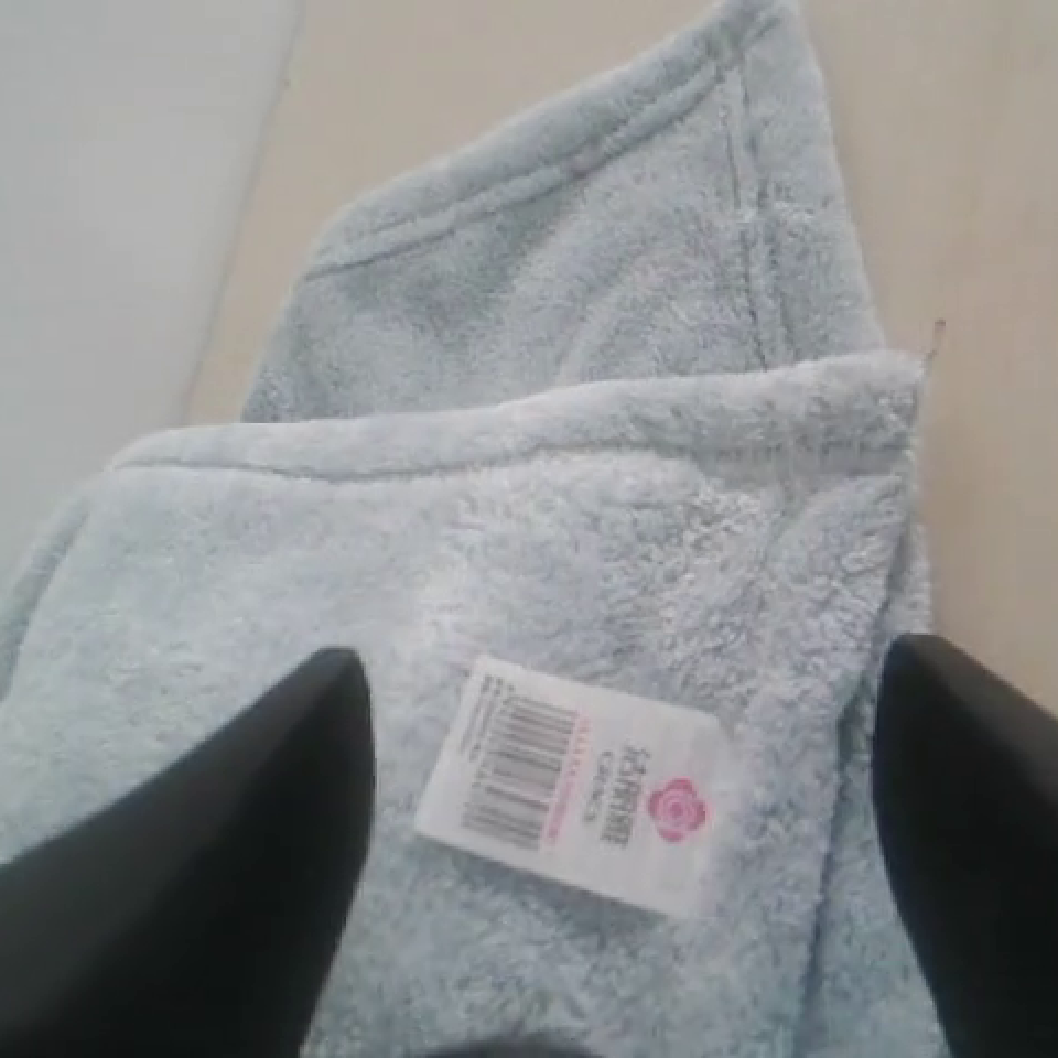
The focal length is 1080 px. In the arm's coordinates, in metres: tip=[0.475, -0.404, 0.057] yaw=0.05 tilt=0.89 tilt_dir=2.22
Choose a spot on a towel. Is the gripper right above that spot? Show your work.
Towel: pixel (651, 225)
Spot straight below the gripper: (880, 798)
Error right in the picture ≈ -0.043 m
Error up in the picture ≈ 0.121 m
Picture right, in the arm's axes = (cos(yaw), sin(yaw)) = (cos(0.05), sin(0.05)) = (0.999, 0.050)
Picture up, in the arm's axes = (-sin(yaw), cos(yaw)) = (-0.050, 0.999)
Move = error right × picture right + error up × picture up = -0.043 × (0.999, 0.050) + 0.121 × (-0.050, 0.999) = (-0.049, 0.119) m
Target = tip + move = (0.475, -0.404) + (-0.049, 0.119) = (0.426, -0.285) m
Length of the move = √((-0.049)² + 0.119²) = 0.129 m
Lined up (within 0.02 m)? 0.129 ≥ 0.02, so no
